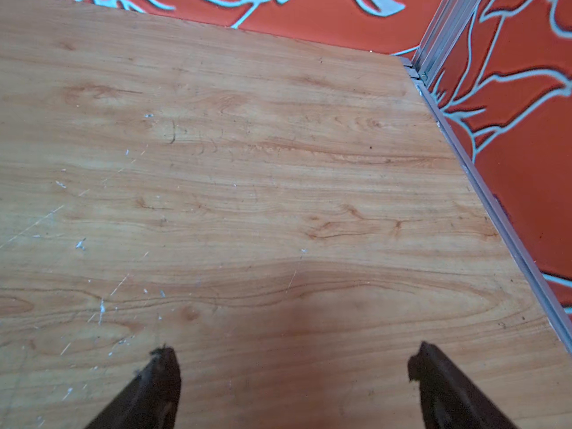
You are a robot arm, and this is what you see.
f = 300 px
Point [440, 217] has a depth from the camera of 265 mm.
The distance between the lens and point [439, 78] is 458 mm.
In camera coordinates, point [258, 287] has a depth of 199 mm.
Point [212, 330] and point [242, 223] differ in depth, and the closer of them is point [212, 330].
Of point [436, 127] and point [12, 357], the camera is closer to point [12, 357].
